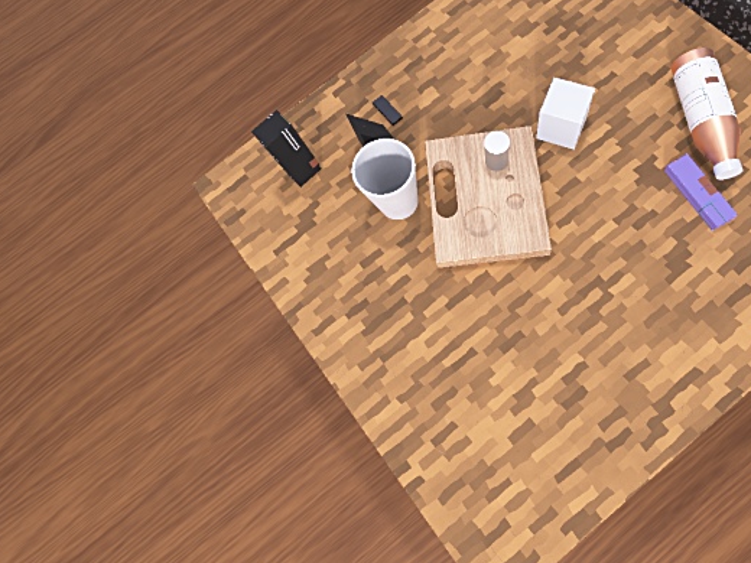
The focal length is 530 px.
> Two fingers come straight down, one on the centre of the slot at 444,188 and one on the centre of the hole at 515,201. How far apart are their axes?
around 10 cm
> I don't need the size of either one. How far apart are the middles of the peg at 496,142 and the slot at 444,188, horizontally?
around 8 cm
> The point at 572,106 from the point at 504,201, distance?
around 15 cm
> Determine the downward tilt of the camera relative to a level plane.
around 71 deg
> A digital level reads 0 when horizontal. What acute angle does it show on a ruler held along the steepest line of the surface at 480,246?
around 1 deg
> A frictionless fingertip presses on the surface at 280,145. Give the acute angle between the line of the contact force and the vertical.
around 89 deg
